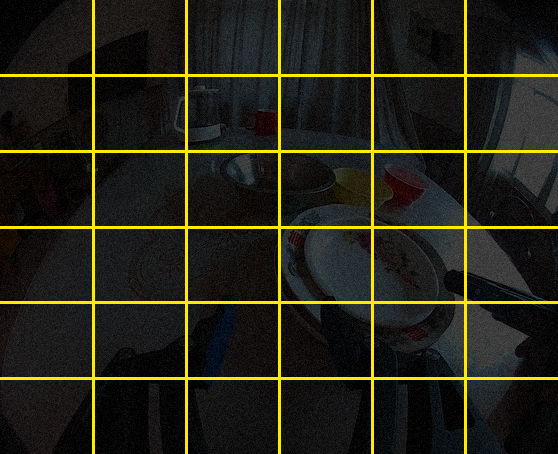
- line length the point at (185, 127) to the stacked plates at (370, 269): 58.6 cm
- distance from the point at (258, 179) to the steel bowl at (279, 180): 3.7 cm
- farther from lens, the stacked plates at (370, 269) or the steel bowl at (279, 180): The steel bowl
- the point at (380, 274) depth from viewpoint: 21.7 cm
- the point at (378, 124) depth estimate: 145.1 cm
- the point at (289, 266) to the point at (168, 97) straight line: 189.9 cm
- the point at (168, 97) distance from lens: 130.2 cm
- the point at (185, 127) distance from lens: 50.7 cm
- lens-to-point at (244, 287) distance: 21.0 cm
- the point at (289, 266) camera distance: 18.2 cm
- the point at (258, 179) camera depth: 35.0 cm
